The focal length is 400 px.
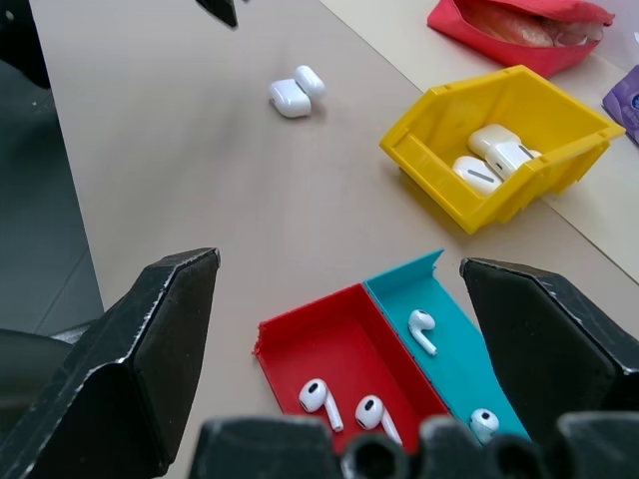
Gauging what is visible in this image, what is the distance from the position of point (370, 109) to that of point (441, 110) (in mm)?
109

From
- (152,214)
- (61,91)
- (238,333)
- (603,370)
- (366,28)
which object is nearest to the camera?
(603,370)

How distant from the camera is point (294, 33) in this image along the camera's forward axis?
1.802 ft

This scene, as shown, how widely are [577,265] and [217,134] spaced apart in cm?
34.6

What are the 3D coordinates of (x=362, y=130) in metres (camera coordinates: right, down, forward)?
(0.049, -0.114, 0.419)

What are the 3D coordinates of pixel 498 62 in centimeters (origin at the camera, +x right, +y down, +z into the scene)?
(26.5, -25.6, 57.4)

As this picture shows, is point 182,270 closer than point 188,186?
Yes

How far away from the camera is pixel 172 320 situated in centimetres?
6.9

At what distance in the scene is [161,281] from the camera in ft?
0.232

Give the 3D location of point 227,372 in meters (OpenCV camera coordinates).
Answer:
(-0.053, 0.080, 0.234)

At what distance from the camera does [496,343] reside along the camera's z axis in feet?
0.286

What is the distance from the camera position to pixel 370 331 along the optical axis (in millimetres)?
252

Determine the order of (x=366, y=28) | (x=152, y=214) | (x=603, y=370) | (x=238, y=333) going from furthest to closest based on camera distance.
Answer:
(x=366, y=28) → (x=152, y=214) → (x=238, y=333) → (x=603, y=370)

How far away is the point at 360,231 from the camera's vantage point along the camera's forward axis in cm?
32.5

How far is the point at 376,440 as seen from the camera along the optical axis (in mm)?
51

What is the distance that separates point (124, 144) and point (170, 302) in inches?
13.21

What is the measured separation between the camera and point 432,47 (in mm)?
589

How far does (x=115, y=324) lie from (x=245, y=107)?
1.278 ft

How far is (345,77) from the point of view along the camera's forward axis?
0.487m

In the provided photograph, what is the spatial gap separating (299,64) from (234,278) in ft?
1.074

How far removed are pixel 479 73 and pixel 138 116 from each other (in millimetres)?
455

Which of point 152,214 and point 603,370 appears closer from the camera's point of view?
point 603,370

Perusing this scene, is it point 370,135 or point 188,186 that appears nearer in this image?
point 188,186
